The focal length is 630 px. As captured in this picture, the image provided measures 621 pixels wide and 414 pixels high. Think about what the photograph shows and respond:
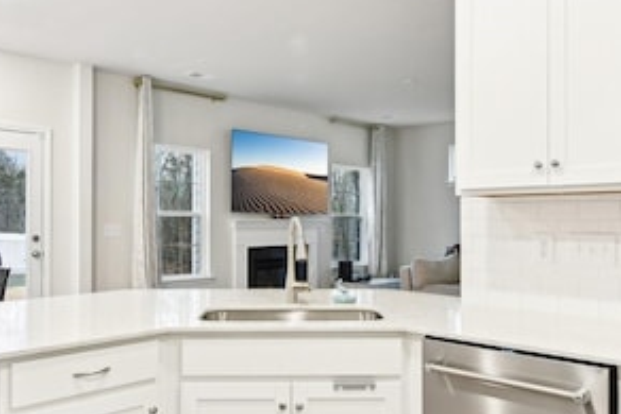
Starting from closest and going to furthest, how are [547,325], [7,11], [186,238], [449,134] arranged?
1. [547,325]
2. [7,11]
3. [186,238]
4. [449,134]

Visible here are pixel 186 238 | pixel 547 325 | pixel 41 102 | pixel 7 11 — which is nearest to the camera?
pixel 547 325

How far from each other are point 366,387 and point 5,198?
4235 millimetres

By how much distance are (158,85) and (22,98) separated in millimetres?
1433

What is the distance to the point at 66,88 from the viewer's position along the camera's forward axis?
5644 millimetres

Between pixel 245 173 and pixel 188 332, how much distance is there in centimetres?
507

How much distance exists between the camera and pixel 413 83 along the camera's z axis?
650 cm

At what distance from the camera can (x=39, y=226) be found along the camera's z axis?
5.48 meters

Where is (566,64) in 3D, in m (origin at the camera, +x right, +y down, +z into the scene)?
(0.86, -0.48, 2.15)

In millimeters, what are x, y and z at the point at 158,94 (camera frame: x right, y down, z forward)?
(-1552, -1143, 6477)

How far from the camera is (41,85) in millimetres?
5467

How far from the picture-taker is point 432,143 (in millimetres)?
9047

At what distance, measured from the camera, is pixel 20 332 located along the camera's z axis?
6.57 feet

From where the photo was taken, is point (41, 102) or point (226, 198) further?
point (226, 198)

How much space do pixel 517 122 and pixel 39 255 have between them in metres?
4.50

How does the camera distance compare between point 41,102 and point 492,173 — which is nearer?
point 492,173

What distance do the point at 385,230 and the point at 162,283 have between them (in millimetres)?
3636

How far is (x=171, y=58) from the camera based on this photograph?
550 cm

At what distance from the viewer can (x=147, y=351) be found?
2.08 m

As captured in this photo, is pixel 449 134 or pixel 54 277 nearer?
pixel 54 277

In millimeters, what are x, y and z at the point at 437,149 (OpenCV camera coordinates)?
(1786, -805, 8990)

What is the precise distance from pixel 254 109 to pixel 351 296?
4.97m

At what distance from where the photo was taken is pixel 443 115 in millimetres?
8280
